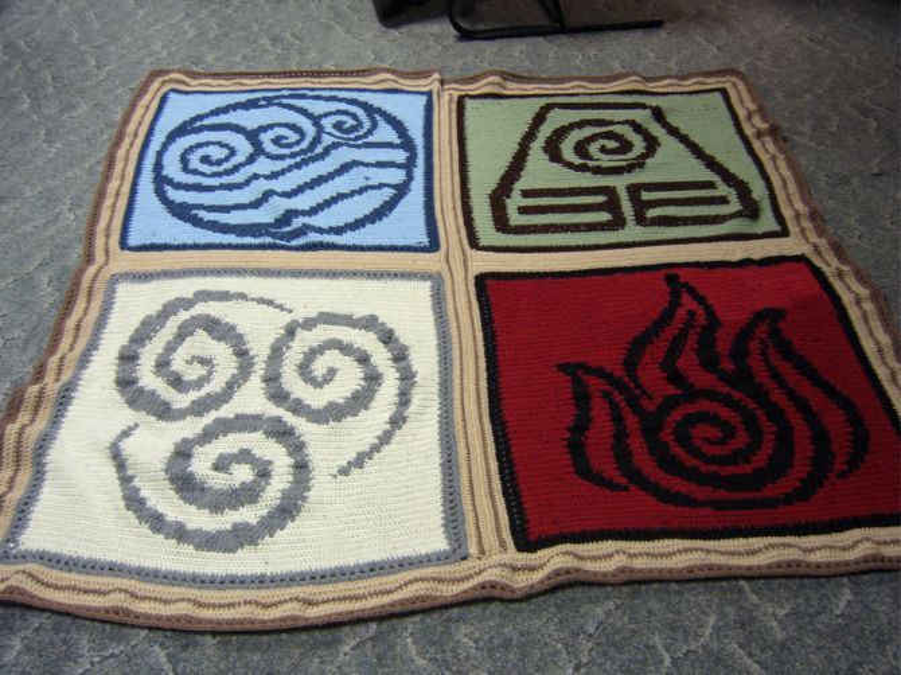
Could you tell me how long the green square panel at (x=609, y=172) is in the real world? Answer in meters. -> 0.669 meters
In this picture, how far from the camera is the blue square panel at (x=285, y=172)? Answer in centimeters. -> 259.9 centimeters
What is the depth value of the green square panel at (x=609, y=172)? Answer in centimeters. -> 261.3 centimeters
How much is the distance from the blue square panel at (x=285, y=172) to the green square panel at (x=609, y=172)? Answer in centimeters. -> 70.3 centimeters
